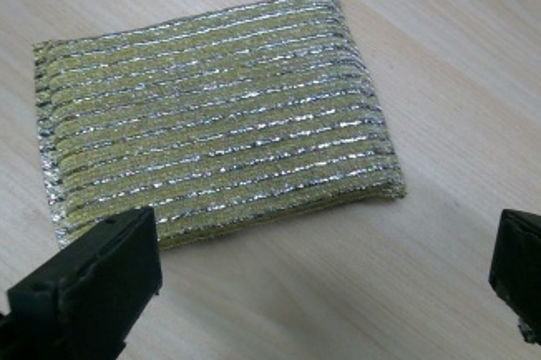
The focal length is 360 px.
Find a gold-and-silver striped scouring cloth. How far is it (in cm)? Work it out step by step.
Location: (211, 120)
Edge pixels: (42, 156), (373, 95)
Span in the image = √((373 − 42)² + (156 − 95)²) = 337 px
True span ≈ 13.7 cm
Depth = focal length × true span / span in the image = 360 × 13.7 / 337 = 14.6 cm
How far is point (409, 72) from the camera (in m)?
0.161
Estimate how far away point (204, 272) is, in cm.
14.0
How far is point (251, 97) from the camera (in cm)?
14.9
